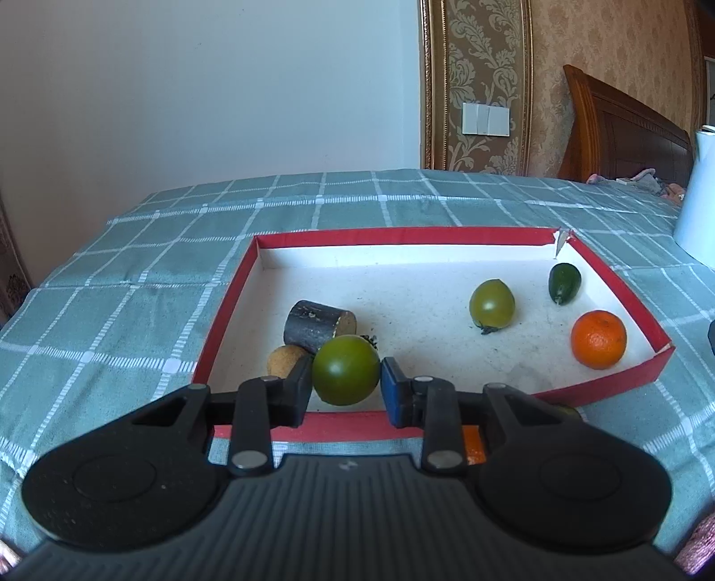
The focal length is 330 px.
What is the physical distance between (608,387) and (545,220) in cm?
33.1

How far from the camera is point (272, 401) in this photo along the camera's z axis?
0.307ft

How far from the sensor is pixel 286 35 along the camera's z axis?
616mm

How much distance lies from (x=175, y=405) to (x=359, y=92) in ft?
2.695

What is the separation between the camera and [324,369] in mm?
131

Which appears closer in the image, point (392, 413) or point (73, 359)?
point (392, 413)

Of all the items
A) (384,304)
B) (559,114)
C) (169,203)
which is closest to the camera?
(384,304)

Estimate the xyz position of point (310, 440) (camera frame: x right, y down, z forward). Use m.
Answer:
(-0.019, 0.080, 0.157)

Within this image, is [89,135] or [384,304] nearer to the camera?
[384,304]

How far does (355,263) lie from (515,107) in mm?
860

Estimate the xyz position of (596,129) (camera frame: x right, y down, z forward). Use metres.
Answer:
(0.876, -0.543, 0.835)

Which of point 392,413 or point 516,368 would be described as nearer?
point 392,413

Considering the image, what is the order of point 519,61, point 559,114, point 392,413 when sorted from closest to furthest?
point 392,413
point 519,61
point 559,114

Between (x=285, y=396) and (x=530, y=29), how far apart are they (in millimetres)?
1143

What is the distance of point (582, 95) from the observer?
2.619ft

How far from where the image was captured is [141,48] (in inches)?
20.84

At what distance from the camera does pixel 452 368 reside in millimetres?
200

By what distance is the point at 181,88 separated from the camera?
0.617m

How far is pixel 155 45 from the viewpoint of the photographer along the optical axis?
538 mm

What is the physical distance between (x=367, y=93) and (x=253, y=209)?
0.489m

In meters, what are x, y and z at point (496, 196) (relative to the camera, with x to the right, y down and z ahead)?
(0.242, -0.142, 0.491)

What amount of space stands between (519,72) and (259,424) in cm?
107.9

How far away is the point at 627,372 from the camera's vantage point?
0.140 m
